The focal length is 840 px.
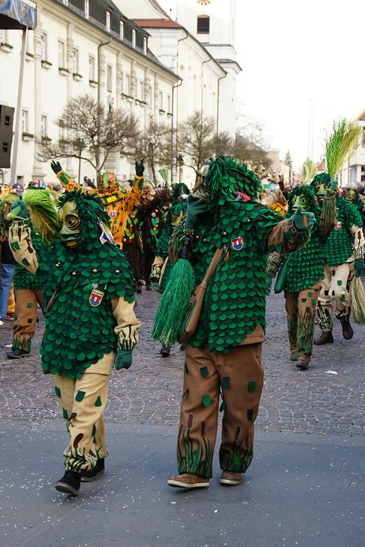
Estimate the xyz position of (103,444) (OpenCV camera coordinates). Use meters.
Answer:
(-0.49, 1.06, 5.31)

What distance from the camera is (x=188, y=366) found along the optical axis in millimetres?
5231

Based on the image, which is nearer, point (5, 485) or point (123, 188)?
point (5, 485)

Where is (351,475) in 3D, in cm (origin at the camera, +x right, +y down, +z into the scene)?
(108, 129, 538)

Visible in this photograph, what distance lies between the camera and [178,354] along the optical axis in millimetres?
10051

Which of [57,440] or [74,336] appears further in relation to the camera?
[57,440]

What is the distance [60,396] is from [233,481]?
118 centimetres

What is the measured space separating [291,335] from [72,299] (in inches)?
190

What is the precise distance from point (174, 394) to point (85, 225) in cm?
305

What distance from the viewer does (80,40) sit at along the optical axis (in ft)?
134

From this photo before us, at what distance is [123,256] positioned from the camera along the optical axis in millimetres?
5350

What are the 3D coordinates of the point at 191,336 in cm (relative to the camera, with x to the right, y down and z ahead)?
(6, 39, 519)

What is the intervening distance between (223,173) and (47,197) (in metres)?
1.14

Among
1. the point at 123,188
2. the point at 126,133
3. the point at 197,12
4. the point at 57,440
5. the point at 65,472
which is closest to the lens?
the point at 65,472

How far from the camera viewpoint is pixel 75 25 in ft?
130

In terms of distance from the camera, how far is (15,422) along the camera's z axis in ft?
22.1

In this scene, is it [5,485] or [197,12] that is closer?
[5,485]

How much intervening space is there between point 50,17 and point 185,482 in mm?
34257

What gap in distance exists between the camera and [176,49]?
60.5 metres

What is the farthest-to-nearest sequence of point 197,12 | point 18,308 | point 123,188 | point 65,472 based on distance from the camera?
point 197,12 > point 123,188 > point 18,308 > point 65,472

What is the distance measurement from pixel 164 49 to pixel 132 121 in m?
27.5

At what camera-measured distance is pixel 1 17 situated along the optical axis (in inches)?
521

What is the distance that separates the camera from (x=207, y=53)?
72.0 metres
